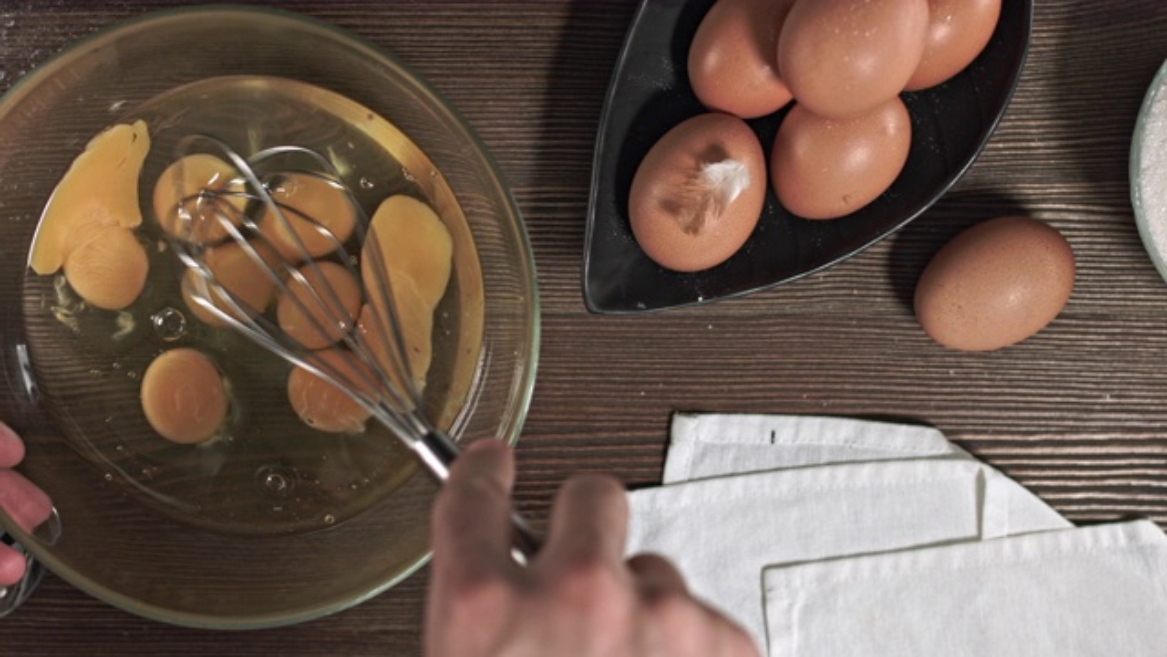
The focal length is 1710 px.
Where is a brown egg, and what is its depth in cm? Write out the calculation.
Pixel: (994, 283)
Edge pixels: (919, 322), (1069, 247)
Size in pixels = √((1069 - 919)² + (322 - 247)²) = 168 px
Real size ≈ 6.1 cm
Distance from the camera = focal length · real size / size in pixels = 1710 · 6.1 / 168 = 62.1 cm
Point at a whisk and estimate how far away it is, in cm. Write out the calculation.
Pixel: (320, 296)
Edge pixels: (185, 139), (524, 563)
Size in pixels = √((524 - 185)² + (563 - 139)²) = 543 px
Real size ≈ 19.1 cm
Distance from the camera = focal length · real size / size in pixels = 1710 · 19.1 / 543 = 60.1 cm
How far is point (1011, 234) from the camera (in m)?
0.624
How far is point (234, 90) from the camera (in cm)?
61.4
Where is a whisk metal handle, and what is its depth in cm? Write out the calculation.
Pixel: (440, 468)
Edge pixels: (422, 438), (535, 553)
Size in pixels = √((535 - 422)² + (553 - 438)²) = 161 px
Real size ≈ 4.5 cm
Distance from the camera = focal length · real size / size in pixels = 1710 · 4.5 / 161 = 47.8 cm
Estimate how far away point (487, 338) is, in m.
0.618
